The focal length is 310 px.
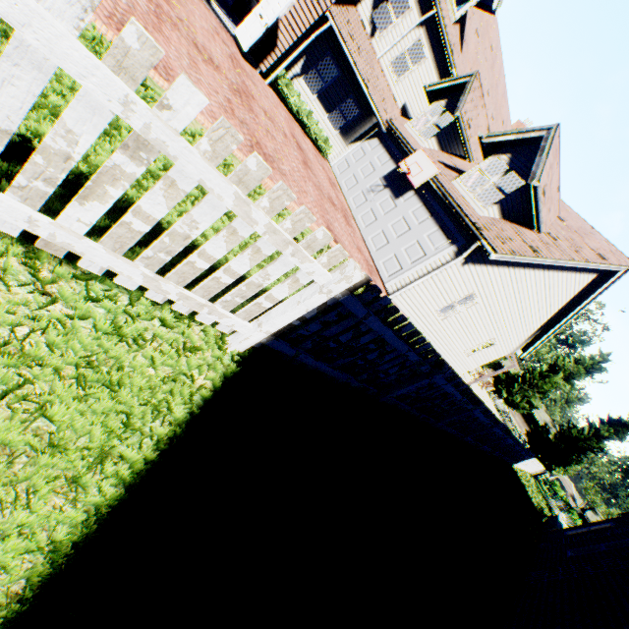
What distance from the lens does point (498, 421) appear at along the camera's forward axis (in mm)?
7992

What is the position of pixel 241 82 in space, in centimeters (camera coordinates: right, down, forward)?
(-214, -678, 917)

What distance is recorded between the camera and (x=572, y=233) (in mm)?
12125

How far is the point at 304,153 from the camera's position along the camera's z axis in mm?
12023

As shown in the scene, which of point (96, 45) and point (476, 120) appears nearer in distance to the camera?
point (96, 45)

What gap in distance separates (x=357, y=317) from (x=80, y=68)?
7.70 ft

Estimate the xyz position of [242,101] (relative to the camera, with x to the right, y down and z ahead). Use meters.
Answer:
(-1.86, -5.48, 8.10)

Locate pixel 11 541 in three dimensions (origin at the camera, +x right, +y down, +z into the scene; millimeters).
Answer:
(-1126, 841, 1168)

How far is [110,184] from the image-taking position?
1.53m

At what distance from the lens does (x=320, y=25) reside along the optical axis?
12.6m

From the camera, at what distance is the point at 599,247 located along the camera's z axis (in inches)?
471

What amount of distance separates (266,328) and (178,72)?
18.6 ft

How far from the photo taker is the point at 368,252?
42.3 feet

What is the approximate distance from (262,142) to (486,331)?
502 inches

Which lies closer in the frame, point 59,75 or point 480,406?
point 59,75

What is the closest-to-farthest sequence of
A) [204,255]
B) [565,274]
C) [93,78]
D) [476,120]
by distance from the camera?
[93,78] → [204,255] → [565,274] → [476,120]

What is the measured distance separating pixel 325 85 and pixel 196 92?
52.8ft

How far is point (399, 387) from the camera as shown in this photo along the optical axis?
445cm

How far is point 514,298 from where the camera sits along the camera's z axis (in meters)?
12.8

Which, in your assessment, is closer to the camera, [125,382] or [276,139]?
[125,382]

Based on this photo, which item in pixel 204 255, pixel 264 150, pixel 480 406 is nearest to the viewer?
pixel 204 255

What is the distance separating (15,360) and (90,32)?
4.44 m

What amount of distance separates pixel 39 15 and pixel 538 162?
12.4 metres
